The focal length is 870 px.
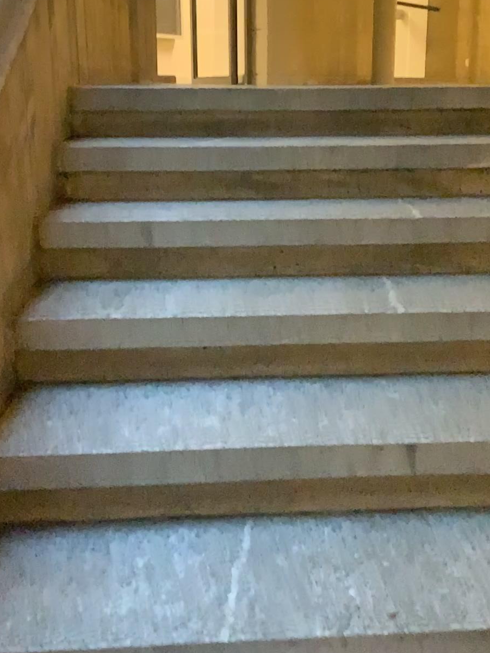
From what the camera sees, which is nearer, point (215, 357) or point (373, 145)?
point (215, 357)

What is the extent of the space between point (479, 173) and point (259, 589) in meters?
1.50

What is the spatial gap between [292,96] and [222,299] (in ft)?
3.21

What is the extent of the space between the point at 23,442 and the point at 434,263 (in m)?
1.10

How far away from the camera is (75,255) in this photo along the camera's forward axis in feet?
6.86

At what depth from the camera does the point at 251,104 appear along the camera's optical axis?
2645mm

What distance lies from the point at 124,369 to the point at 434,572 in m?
0.76

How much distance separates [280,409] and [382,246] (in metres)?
0.63

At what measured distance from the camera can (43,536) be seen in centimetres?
156

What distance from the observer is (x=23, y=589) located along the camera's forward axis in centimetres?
140

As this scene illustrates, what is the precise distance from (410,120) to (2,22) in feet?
4.17

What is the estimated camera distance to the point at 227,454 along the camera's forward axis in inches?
61.3

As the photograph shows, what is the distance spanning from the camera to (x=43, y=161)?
216 cm

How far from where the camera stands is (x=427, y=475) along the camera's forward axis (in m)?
1.59

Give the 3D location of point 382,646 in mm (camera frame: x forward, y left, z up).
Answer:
(1278, -199, -462)

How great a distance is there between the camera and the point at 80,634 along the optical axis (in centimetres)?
129

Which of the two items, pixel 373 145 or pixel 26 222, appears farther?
pixel 373 145

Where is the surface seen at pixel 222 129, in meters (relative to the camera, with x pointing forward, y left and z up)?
(2.63, 0.07, 0.61)

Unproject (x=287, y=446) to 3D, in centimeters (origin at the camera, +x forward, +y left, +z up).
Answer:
(158, -8, -22)

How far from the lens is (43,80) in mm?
2226
